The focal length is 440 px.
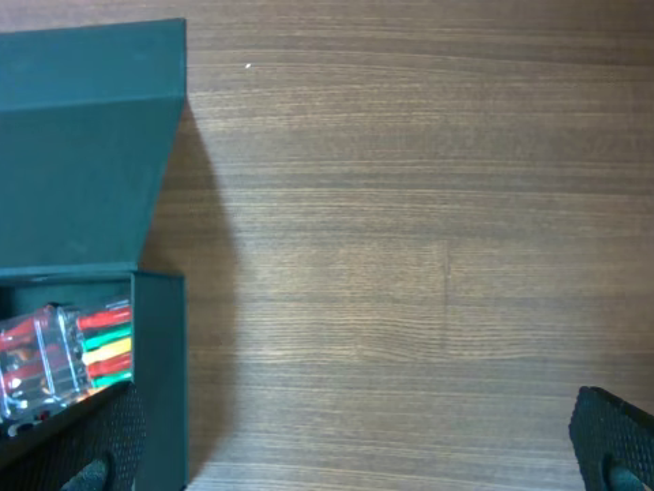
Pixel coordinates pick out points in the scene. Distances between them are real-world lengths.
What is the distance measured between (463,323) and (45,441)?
1.116ft

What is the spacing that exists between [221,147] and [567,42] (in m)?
0.330

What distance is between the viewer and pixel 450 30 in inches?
15.67

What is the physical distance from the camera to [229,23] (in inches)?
16.65

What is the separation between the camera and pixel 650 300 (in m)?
0.352

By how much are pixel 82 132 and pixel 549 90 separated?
0.419 metres

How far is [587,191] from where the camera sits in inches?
14.49

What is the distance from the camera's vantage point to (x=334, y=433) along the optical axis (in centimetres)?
37.1

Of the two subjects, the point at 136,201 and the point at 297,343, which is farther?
the point at 297,343

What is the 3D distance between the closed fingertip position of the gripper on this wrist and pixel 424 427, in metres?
0.302

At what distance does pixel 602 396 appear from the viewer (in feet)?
0.268

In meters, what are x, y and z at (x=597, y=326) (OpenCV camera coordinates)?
(0.228, 0.068, 0.355)

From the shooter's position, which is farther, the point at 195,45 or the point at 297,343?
the point at 195,45

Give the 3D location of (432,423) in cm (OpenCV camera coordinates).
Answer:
(8.8, 14.8, 36.2)

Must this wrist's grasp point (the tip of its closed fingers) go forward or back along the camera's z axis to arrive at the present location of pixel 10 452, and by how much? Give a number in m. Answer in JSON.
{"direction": "back", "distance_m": 0.028}

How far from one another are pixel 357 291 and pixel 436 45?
9.27 inches

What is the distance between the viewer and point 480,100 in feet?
1.272

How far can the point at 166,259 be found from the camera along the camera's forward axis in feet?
1.326

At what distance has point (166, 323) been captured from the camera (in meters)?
0.363

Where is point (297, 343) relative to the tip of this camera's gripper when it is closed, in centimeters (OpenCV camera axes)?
(-3.1, 4.9, 28.8)

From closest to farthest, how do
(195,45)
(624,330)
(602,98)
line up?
(624,330) → (602,98) → (195,45)

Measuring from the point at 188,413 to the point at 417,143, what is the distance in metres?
0.307

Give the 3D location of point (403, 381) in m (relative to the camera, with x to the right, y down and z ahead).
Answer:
(0.065, 0.114, 0.369)

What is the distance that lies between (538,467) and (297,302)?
24.2 cm

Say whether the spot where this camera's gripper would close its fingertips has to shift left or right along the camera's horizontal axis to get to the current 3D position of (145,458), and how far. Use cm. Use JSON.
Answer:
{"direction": "left", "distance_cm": 13.4}

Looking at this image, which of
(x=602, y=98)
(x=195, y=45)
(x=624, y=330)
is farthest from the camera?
(x=195, y=45)

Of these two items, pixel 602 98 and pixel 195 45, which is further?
pixel 195 45
